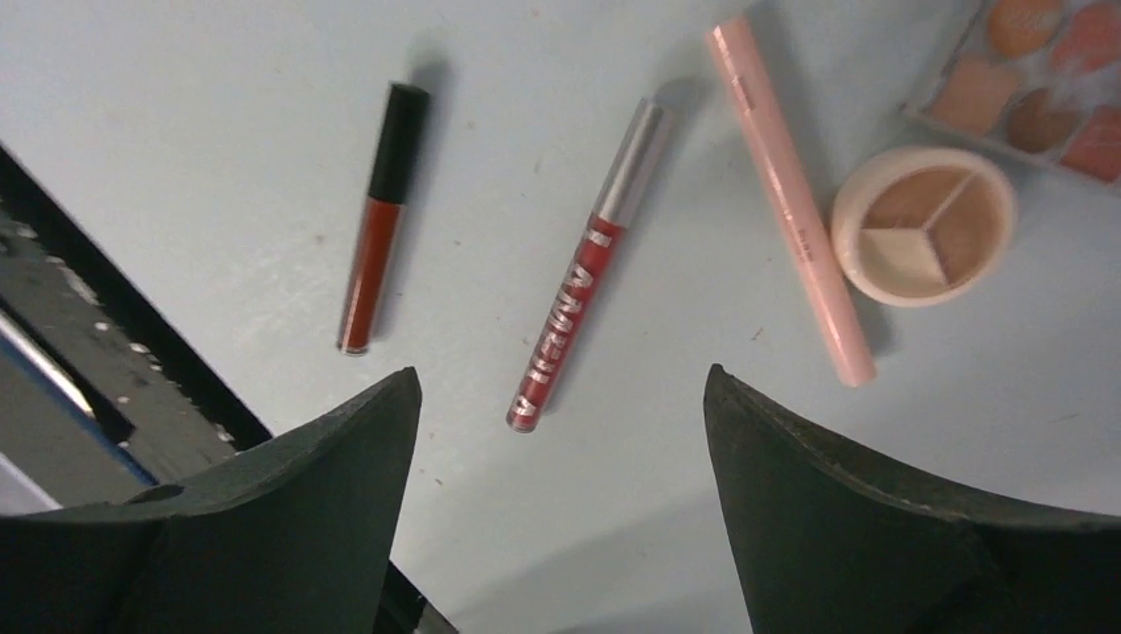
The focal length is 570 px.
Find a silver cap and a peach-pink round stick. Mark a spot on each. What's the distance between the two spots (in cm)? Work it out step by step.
Silver cap: at (652, 122), depth ≈ 17.6 cm
Peach-pink round stick: at (734, 46), depth ≈ 16.6 cm
Offset in the image plane ≈ 2.9 cm
Depth offset = 17.6 − 16.6 = 1.0 cm
Straight-line distance = √(offset in the image plane² + depth offset²) = √(2.9² + 1.0²) = 3.1 cm
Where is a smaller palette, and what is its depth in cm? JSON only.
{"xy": [1021, 91], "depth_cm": 16.3}
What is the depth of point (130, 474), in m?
0.28
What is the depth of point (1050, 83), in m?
0.16
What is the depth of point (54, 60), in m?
0.20
